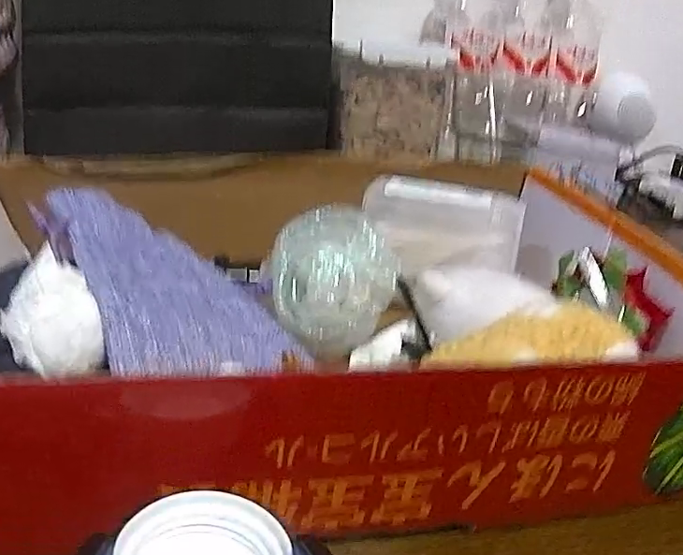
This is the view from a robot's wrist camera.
The depth of point (525, 257) is 426 mm.
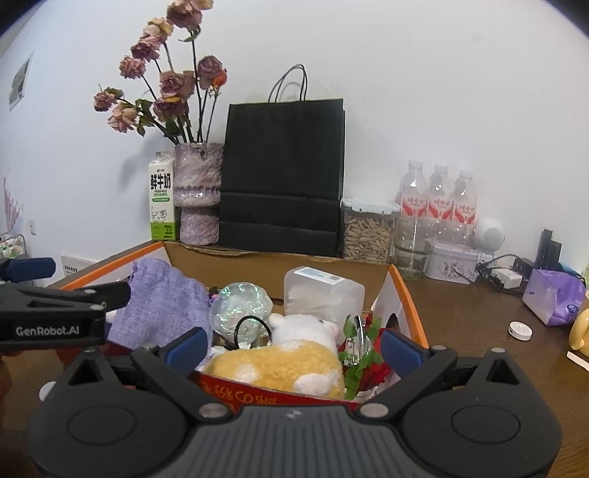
The depth of point (520, 314) is 345 mm.
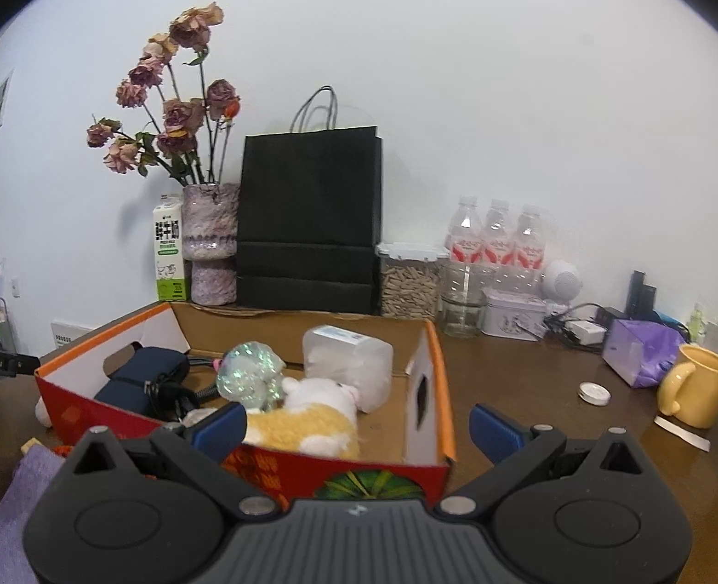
The depth of point (326, 452) is 177 mm.
